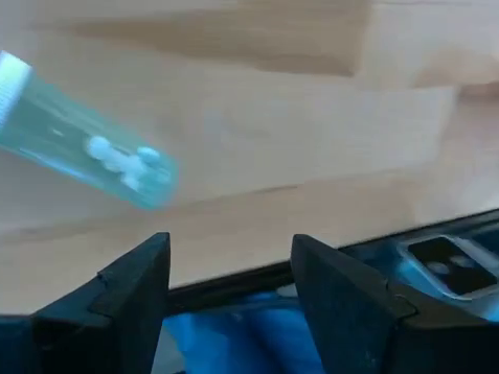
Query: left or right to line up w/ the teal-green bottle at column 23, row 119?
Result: Left.
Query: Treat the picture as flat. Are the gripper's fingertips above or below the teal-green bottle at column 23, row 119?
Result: Below.
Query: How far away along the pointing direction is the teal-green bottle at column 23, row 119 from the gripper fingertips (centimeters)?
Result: 2.0 centimeters.
